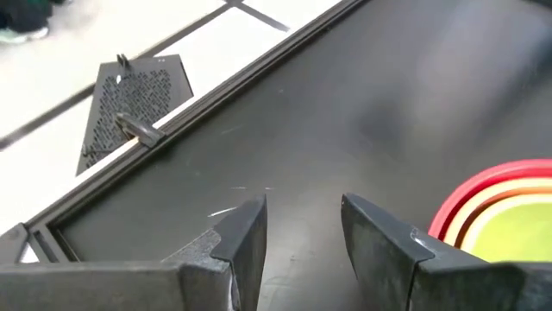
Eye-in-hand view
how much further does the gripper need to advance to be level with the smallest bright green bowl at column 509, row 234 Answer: 8.5 cm
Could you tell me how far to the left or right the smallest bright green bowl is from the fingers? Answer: 16.9 cm to the right
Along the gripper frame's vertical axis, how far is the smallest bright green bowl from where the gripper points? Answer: 7.4 cm down
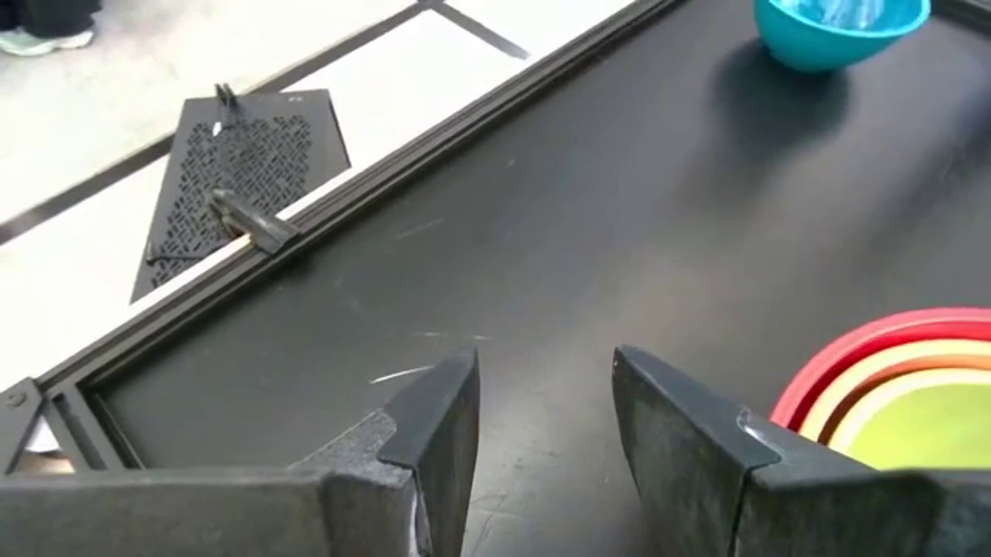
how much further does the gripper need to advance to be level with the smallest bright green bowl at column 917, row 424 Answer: 9.0 cm
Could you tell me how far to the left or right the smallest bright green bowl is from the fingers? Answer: 17.6 cm to the right
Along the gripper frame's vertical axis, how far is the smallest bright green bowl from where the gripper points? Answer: 8.0 cm down
